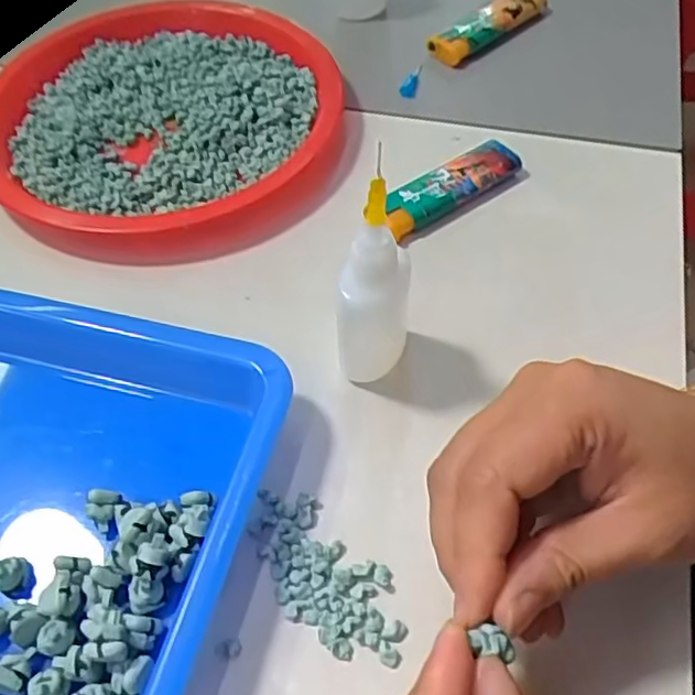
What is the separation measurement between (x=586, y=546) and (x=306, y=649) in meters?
0.09

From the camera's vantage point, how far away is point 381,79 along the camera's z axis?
0.52 metres

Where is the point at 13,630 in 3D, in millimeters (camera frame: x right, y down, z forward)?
(-102, 87, 216)

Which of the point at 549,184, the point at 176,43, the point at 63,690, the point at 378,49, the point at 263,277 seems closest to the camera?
the point at 63,690

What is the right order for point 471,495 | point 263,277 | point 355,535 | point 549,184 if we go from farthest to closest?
1. point 549,184
2. point 263,277
3. point 355,535
4. point 471,495

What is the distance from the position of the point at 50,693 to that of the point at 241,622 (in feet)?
0.19

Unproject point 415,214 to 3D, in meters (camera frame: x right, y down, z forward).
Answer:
(0.031, -0.060, 0.327)

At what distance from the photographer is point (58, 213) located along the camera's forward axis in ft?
1.04

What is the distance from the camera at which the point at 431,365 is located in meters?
0.29

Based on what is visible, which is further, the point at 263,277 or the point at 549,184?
the point at 549,184

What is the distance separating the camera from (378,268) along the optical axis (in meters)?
0.24

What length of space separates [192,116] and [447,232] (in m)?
0.14

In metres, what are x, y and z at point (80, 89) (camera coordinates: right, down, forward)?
(-0.144, -0.140, 0.386)

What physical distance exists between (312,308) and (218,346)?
0.06 metres

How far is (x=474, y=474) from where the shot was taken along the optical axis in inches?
7.50

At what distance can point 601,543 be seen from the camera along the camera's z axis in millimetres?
192

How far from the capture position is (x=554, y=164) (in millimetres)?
359

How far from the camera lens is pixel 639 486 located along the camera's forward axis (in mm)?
194

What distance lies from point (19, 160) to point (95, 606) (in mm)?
236

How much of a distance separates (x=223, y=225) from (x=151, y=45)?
155mm

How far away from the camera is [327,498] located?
25.5 centimetres

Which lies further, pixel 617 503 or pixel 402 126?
pixel 402 126

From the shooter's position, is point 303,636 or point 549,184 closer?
point 303,636
